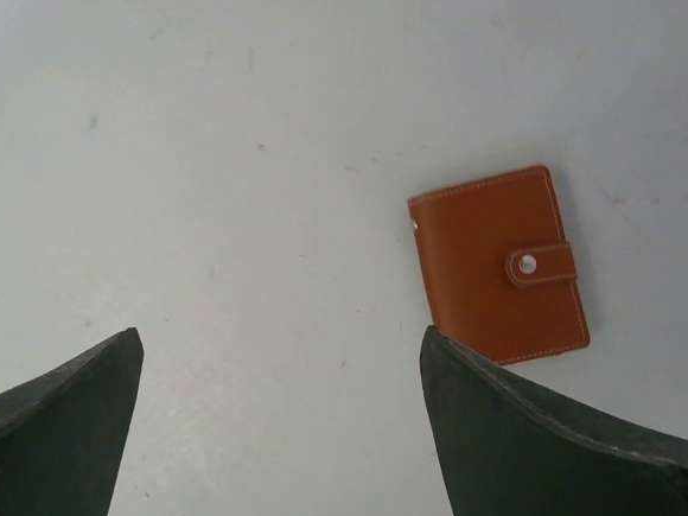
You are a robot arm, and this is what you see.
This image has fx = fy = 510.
Question: Quick one: depth of the reddish-brown leather bifold card holder at (498, 268)? No need to be exact.
Answer: 0.28 m

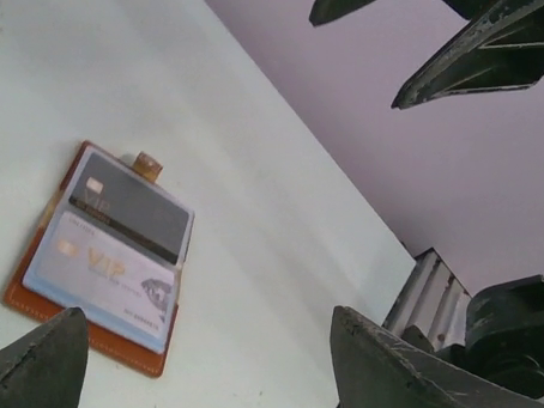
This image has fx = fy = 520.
Question: Quick one: depth of the dark grey plastic VIP card at (114, 195)? No need to be exact.
Answer: 0.36 m

